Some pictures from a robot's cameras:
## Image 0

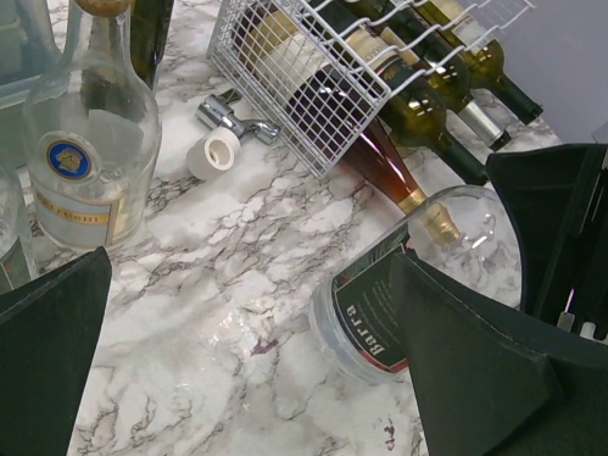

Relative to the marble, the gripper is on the right.
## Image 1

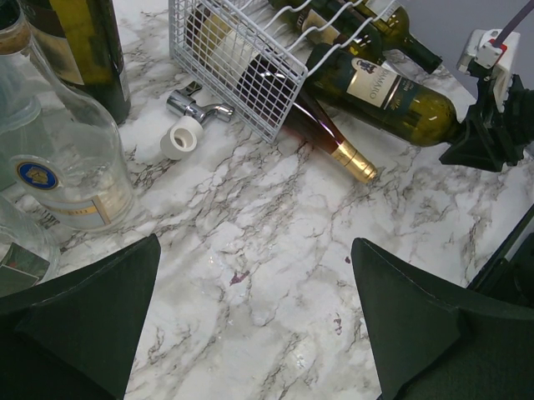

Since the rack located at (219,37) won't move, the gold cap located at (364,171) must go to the left in the image to meet it.
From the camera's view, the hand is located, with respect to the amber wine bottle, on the left.
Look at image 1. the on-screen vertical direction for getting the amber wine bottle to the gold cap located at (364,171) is down
